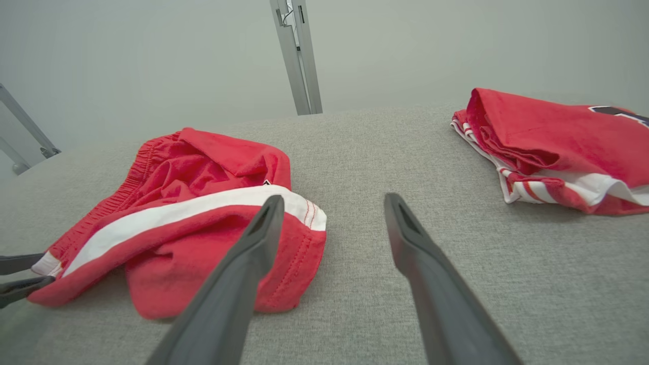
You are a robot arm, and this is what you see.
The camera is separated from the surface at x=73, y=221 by 27.0 cm.
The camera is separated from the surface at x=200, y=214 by 15.6 cm.
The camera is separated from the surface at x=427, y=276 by 6.9 cm.
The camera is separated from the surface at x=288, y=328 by 15.5 cm.
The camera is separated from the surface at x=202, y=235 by 15.9 cm.
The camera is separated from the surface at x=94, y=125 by 83.6 cm.
